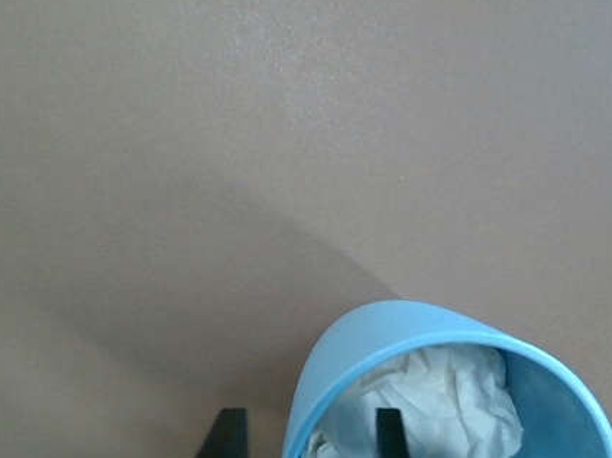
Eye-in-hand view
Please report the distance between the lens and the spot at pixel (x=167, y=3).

~8.6 inches.

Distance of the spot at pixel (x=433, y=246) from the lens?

~8.9 inches.

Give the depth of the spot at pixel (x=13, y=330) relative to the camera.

~8.8 inches.

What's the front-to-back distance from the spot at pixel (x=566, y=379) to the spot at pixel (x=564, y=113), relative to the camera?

~3.6 inches.

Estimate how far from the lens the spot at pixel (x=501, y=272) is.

~8.9 inches.

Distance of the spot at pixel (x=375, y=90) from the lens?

~8.7 inches.

